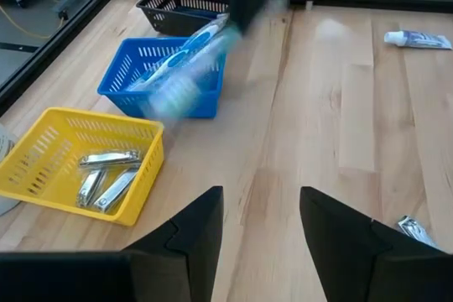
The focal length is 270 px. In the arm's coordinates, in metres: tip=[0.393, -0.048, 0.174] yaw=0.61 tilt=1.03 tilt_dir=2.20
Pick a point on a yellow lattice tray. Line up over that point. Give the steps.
Yellow lattice tray: pixel (27, 169)
Going straight down, the gripper lands at: (257, 295)
Gap right in the picture ≈ -0.252 m
Gap up in the picture ≈ 0.118 m
Picture right, in the arm's axes = (cos(yaw), sin(yaw)) = (cos(0.61), sin(0.61)) = (0.820, 0.573)
Picture up, in the arm's axes = (-sin(yaw), cos(yaw)) = (-0.573, 0.820)
Move = gap right × picture right + gap up × picture up = -0.252 × (0.820, 0.573) + 0.118 × (-0.573, 0.820) = (-0.274, -0.048) m
New position = tip + move = (0.393, -0.048) + (-0.274, -0.048) = (0.119, -0.096) m
Distance to move = √((-0.274)² + (-0.048)²) = 0.278 m
Lined up before the move (within 0.02 m)? 0.278 ≥ 0.02, so no
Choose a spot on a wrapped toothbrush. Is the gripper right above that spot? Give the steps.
Wrapped toothbrush: pixel (182, 62)
Going straight down, the gripper lands at: (257, 295)
Gap right in the picture ≈ -0.090 m
Gap up in the picture ≈ 0.263 m
Picture right, in the arm's axes = (cos(yaw), sin(yaw)) = (cos(0.61), sin(0.61)) = (0.820, 0.573)
Picture up, in the arm's axes = (-sin(yaw), cos(yaw)) = (-0.573, 0.820)
Move = gap right × picture right + gap up × picture up = -0.090 × (0.820, 0.573) + 0.263 × (-0.573, 0.820) = (-0.224, 0.164) m
New position = tip + move = (0.393, -0.048) + (-0.224, 0.164) = (0.169, 0.116) m
Distance to move = √((-0.224)² + 0.164²) = 0.278 m
Lined up (within 0.02 m)? 0.278 ≥ 0.02, so no
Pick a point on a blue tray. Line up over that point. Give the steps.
Blue tray: pixel (123, 80)
Going straight down, the gripper lands at: (257, 295)
Gap right in the picture ≈ -0.178 m
Gap up in the picture ≈ 0.264 m
Picture right, in the arm's axes = (cos(yaw), sin(yaw)) = (cos(0.61), sin(0.61)) = (0.820, 0.573)
Picture up, in the arm's axes = (-sin(yaw), cos(yaw)) = (-0.573, 0.820)
Move = gap right × picture right + gap up × picture up = -0.178 × (0.820, 0.573) + 0.264 × (-0.573, 0.820) = (-0.297, 0.114) m
New position = tip + move = (0.393, -0.048) + (-0.297, 0.114) = (0.096, 0.066) m
Distance to move = √((-0.297)² + 0.114²) = 0.318 m
Lined up before the move (within 0.02 m)? 0.318 ≥ 0.02, so no
